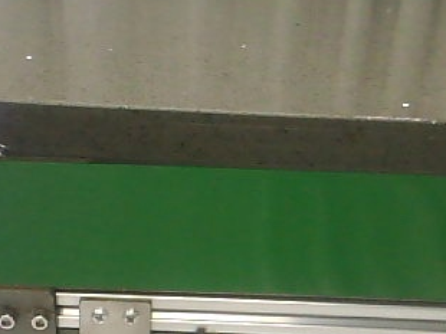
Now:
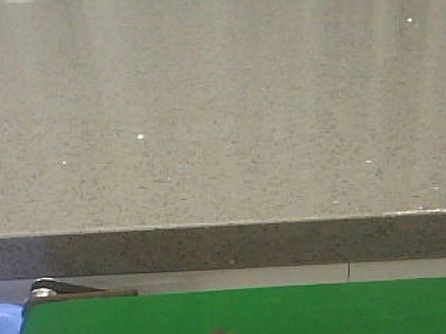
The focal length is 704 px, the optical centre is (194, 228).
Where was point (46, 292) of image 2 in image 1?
out of view
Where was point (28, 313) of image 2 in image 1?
out of view
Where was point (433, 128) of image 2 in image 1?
[404, 70]
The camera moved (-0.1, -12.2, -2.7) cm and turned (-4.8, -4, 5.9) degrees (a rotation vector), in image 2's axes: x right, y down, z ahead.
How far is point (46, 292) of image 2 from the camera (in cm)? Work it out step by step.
Same point in image 1: out of view, so can't triangulate
Estimated depth ≈ 49.6 cm
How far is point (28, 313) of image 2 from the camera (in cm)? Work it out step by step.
Same point in image 1: out of view, so can't triangulate
Estimated depth ≈ 47.8 cm
